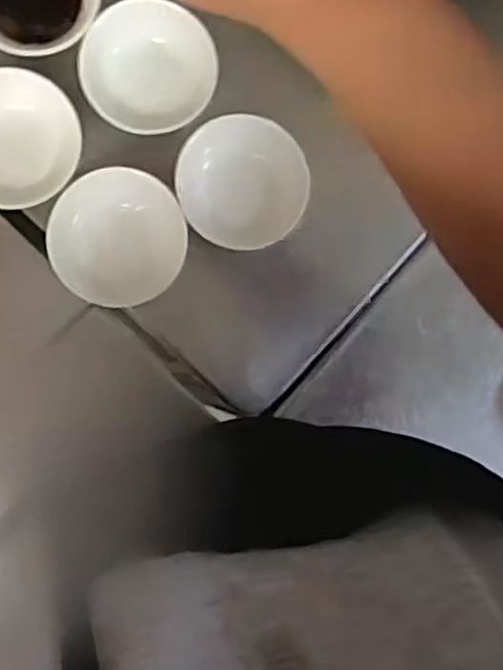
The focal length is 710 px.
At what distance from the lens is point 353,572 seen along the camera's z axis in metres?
0.254

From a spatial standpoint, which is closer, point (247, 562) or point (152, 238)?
point (247, 562)

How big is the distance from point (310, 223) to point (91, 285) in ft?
0.550

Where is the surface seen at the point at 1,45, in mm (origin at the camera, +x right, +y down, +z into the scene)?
(-159, -184, 443)

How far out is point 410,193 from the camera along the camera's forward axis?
31.4 cm

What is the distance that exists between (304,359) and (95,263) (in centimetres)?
16.3

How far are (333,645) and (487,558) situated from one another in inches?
2.34

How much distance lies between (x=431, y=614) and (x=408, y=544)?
0.090 feet

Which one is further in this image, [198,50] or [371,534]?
[198,50]

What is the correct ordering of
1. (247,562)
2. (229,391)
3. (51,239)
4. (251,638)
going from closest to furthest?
(251,638) < (247,562) < (51,239) < (229,391)

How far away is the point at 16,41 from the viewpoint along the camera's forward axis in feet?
1.470

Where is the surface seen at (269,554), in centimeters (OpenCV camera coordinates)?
(0.6, 8.1, 26.1)

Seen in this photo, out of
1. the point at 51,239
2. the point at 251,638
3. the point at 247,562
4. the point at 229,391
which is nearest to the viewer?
the point at 251,638

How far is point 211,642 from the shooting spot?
0.230m

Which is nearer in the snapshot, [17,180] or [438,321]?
[17,180]

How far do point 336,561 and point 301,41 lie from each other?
0.186 m

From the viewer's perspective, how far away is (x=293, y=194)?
1.574ft

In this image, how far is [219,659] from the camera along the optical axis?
0.226 m

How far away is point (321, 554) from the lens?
0.261m

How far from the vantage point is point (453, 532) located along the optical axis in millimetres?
253

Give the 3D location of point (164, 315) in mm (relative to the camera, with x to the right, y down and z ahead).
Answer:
(-61, -13, 488)

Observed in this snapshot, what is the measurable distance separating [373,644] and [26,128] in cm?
36.6

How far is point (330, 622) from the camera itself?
0.786ft
